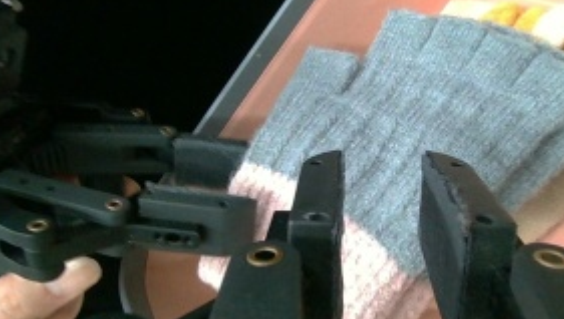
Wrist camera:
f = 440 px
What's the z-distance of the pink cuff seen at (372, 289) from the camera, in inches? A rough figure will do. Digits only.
6

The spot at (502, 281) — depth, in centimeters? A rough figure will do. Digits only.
6

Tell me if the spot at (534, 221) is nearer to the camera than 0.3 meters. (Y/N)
Y

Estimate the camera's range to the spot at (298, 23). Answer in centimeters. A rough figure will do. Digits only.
23

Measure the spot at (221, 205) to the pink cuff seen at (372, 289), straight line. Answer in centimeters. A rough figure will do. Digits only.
6

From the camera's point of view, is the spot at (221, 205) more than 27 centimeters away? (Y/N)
N

